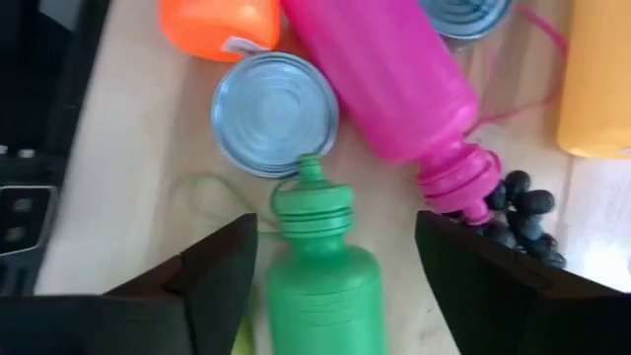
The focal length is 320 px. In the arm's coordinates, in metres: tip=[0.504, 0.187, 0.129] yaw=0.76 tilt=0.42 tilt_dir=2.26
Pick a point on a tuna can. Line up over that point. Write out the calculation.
Tuna can: pixel (274, 114)
Spot straight below the gripper: (329, 216)
Gap right in the picture ~ -0.033 m
Gap up in the picture ~ 0.064 m
Picture right, in the arm's axes = (cos(yaw), sin(yaw)) = (cos(0.76), sin(0.76)) = (0.725, 0.689)
Picture up, in the arm's axes = (-sin(yaw), cos(yaw)) = (-0.689, 0.725)
Move = gap right * picture right + gap up * picture up = -0.033 * (0.725, 0.689) + 0.064 * (-0.689, 0.725) = (-0.068, 0.024) m
New position = tip + move = (0.504, 0.187) + (-0.068, 0.024) = (0.436, 0.211) m
Length of the move = sqrt((-0.068)**2 + 0.024**2) = 0.072 m
Lined up already (within 0.02 m)? 0.072 >= 0.02, so no
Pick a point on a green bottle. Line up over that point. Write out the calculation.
Green bottle: pixel (320, 287)
Spot straight below the gripper: (329, 216)
Gap right in the picture ~ -0.005 m
Gap up in the picture ~ -0.040 m
Picture right, in the arm's axes = (cos(yaw), sin(yaw)) = (cos(0.76), sin(0.76)) = (0.725, 0.689)
Picture up, in the arm's axes = (-sin(yaw), cos(yaw)) = (-0.689, 0.725)
Move = gap right * picture right + gap up * picture up = -0.005 * (0.725, 0.689) + (-0.040) * (-0.689, 0.725) = (0.024, -0.032) m
New position = tip + move = (0.504, 0.187) + (0.024, -0.032) = (0.528, 0.155) m
Length of the move = sqrt(0.024**2 + (-0.032)**2) = 0.040 m
Lined up already (within 0.02 m)? 0.040 >= 0.02, so no
